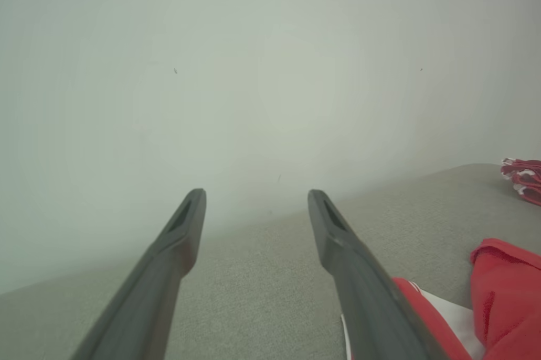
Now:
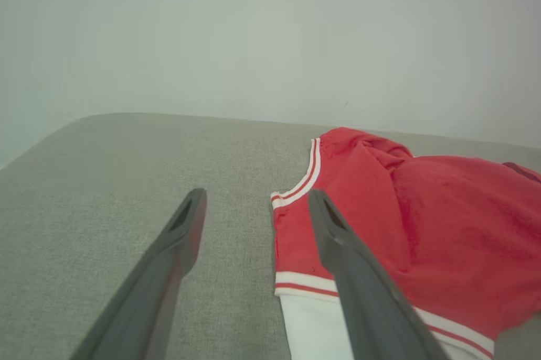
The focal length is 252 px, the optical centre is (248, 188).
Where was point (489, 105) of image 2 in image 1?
[412, 132]
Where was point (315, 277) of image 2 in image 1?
out of view
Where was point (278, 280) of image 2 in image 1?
out of view
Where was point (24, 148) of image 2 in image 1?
out of view
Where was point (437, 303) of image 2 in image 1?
out of view
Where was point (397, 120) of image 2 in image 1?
[334, 174]
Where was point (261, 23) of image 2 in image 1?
[155, 123]
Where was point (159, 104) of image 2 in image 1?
[55, 245]
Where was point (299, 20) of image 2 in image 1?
[199, 108]
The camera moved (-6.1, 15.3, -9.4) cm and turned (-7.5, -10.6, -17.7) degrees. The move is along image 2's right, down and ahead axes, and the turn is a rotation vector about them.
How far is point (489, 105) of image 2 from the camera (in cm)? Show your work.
Same point in image 1: (412, 132)
Lens distortion: too large to triangulate
Depth ≈ 63.9 cm
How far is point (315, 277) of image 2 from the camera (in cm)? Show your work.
Same point in image 1: out of view, so can't triangulate
Depth ≈ 19.9 cm
